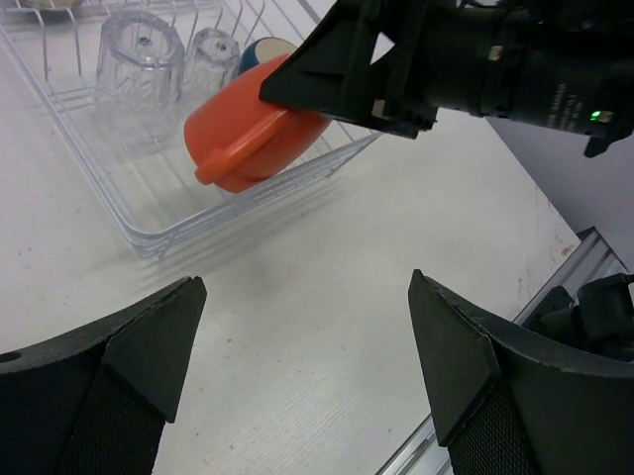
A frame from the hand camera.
Need depth of the spot at <437, 230> from the camera. Give it in inches. Answer in a sentence.
Answer: The picture puts the spot at <437, 230> at a depth of 21.6 inches.
Is the spot at <147, 144> or the spot at <522, 102> the nearer one? Answer in a sentence.
Answer: For the spot at <147, 144> versus the spot at <522, 102>, closer to the camera is the spot at <522, 102>.
How far back is the spot at <449, 98> relative to the spot at <25, 353>, as seen by the camera, in inches? Answer in a sentence.
Answer: The range offset of the spot at <449, 98> beyond the spot at <25, 353> is 5.6 inches.
Which is nearer to us in this shot, the spot at <316, 243> or the spot at <369, 48>? Answer in a sentence.
Answer: In the comparison between the spot at <316, 243> and the spot at <369, 48>, the closer to the camera is the spot at <369, 48>.
Next, the distance between the spot at <449, 98> and the spot at <437, 230>. Give it in inches. Answer in a sentence.
Answer: The spot at <449, 98> and the spot at <437, 230> sit about 13.5 inches from each other.
What distance separates the spot at <25, 353> from the spot at <316, 243>, in inches? Answer in a sentence.
Answer: The vector from the spot at <25, 353> to the spot at <316, 243> has a length of 15.0 inches.
